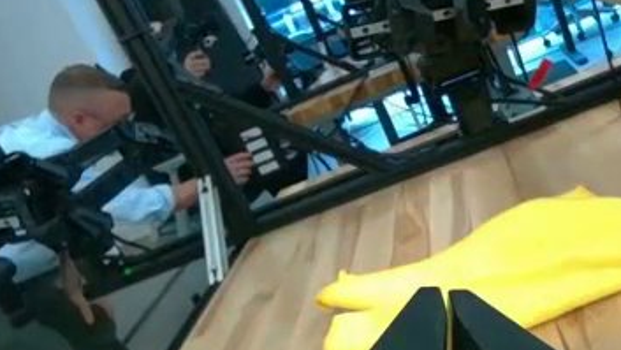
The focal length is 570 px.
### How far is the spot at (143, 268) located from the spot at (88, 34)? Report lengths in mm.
3247 millimeters.

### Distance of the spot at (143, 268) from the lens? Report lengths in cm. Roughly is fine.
89 centimeters.

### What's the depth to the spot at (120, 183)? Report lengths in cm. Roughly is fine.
95 centimeters.

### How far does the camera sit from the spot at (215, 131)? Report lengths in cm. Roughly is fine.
82 centimeters.

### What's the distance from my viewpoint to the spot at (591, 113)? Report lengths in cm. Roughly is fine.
67 centimeters.

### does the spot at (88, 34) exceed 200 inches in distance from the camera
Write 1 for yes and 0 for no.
0

